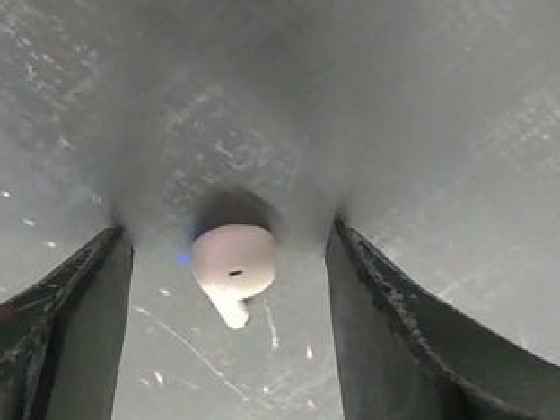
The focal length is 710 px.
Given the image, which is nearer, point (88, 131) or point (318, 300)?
point (88, 131)

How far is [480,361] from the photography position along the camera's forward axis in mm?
83

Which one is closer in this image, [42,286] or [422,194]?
[42,286]

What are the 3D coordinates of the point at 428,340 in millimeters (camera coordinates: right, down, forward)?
(18, 16, 90)

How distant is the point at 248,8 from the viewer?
11.5cm

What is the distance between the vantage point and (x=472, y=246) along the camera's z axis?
15.3 cm

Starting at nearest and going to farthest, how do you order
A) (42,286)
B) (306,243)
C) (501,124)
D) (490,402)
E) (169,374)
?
1. (490,402)
2. (42,286)
3. (501,124)
4. (306,243)
5. (169,374)

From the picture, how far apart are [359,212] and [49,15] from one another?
0.072 metres

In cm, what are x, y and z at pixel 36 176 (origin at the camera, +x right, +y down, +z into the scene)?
(-4.9, -0.7, 14.0)

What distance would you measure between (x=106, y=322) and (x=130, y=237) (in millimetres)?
29

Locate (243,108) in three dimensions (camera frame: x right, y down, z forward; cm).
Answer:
(-0.7, -1.9, 12.9)

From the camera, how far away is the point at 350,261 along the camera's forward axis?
0.408 feet

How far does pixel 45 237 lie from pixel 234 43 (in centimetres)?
6.3

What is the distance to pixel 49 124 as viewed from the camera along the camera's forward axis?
131 millimetres

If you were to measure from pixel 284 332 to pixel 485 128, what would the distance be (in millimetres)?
71

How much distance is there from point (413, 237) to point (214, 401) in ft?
0.249

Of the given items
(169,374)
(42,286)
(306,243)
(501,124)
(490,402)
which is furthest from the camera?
(169,374)

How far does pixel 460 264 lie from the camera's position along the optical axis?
15.7 cm

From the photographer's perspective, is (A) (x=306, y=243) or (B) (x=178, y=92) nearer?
(B) (x=178, y=92)

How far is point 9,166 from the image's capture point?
0.138m

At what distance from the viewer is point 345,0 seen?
0.115m

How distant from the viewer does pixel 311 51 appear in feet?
0.397

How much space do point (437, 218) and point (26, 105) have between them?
0.278ft
